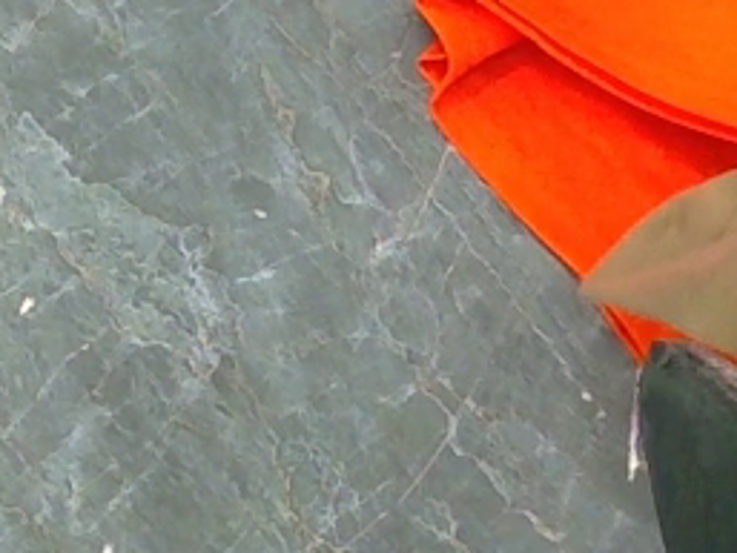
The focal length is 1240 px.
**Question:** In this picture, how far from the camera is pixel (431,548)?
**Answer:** 35.8 centimetres

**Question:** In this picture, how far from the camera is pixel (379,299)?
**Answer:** 37.8 centimetres

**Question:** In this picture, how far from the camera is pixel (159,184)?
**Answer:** 37.2 centimetres

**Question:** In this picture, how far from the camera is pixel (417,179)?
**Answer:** 39.4 centimetres

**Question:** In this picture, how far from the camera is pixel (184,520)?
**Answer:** 34.4 centimetres

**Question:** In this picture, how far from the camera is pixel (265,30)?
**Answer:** 39.7 centimetres

